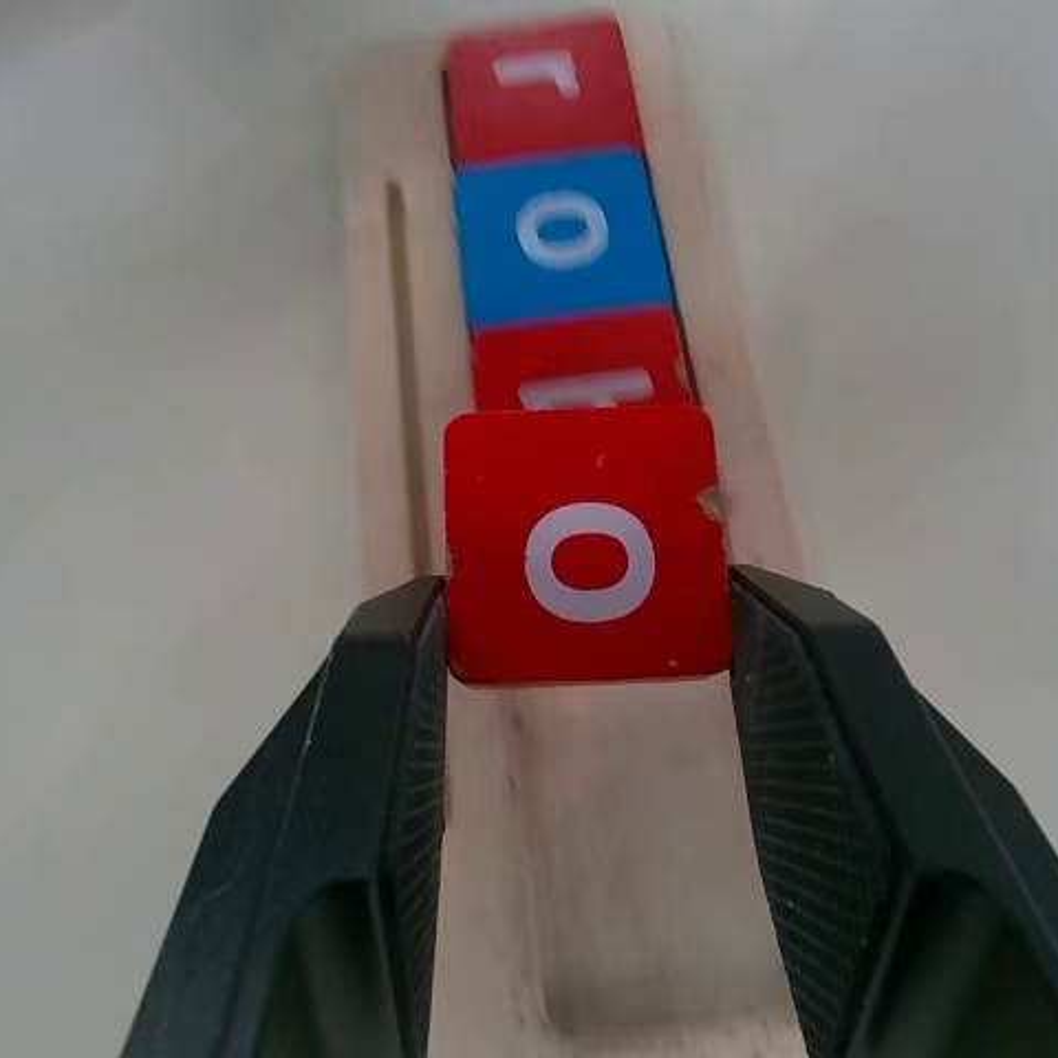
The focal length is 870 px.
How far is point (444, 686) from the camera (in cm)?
9.4
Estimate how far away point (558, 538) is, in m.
0.096
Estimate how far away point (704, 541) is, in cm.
9.7
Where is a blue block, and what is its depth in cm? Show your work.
Pixel: (558, 232)
Edges: (461, 249), (658, 225)
Size in pixels = sqrt((658 - 461)^2 + (249 - 225)^2) = 198 px
True size: about 3.2 cm
Depth = focal length * true size / size in pixels = 870 * 3.2 / 198 = 14.1 cm
